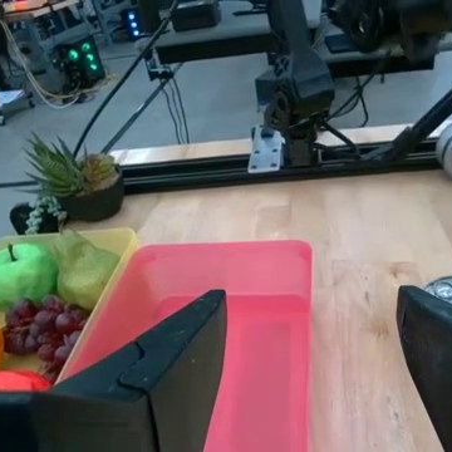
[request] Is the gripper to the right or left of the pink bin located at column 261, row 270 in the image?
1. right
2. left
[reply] 1
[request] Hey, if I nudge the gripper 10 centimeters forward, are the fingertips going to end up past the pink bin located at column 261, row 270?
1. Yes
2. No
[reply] 2
